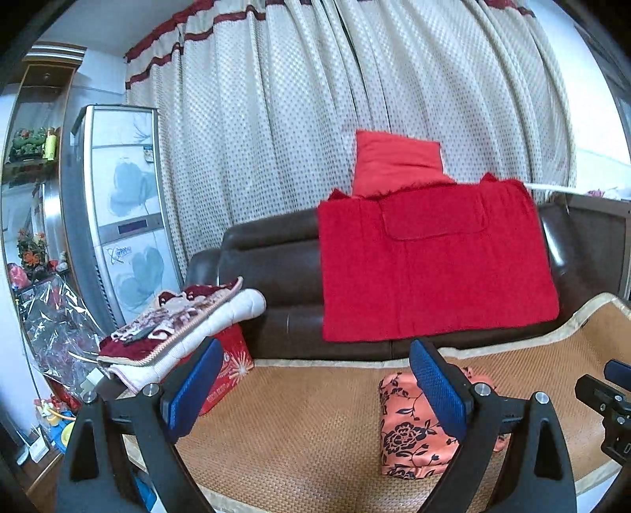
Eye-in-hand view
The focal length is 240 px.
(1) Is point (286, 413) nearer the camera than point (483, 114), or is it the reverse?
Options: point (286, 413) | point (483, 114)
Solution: point (286, 413)
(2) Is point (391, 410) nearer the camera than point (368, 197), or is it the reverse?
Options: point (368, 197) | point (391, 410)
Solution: point (391, 410)
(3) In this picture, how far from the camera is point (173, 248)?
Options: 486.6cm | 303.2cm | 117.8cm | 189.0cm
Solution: 117.8cm
